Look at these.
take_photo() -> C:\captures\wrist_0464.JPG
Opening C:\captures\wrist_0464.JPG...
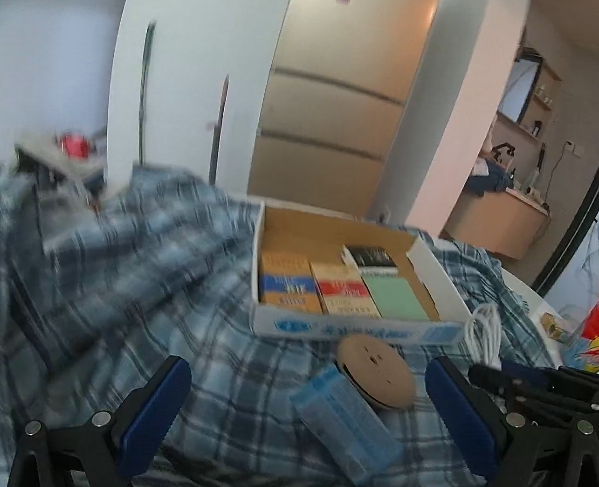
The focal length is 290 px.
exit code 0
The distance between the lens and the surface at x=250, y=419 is 17.7 cm.
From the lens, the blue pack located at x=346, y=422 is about 15.2 cm away.
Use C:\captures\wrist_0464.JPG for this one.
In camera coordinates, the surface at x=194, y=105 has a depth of 135.8 cm.
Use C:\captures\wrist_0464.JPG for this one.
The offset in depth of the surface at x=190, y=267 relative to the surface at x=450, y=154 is -89.5 cm.
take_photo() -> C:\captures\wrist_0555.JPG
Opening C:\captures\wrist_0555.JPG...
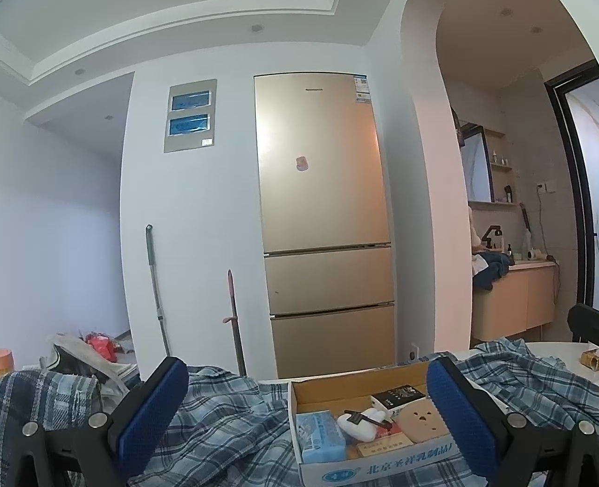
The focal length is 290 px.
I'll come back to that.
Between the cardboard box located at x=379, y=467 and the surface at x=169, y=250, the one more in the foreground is the cardboard box located at x=379, y=467.
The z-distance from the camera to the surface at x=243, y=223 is 162.1 cm.
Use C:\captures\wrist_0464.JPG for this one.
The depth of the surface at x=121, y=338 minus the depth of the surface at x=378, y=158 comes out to -90.3 cm.
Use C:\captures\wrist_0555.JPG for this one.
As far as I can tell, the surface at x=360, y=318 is 112.8 cm from the camera.
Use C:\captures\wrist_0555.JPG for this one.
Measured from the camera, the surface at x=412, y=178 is 141.8 cm away.
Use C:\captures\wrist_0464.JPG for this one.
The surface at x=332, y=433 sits 15.2 cm from the camera.
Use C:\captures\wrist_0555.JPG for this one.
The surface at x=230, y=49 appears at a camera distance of 165.2 cm.
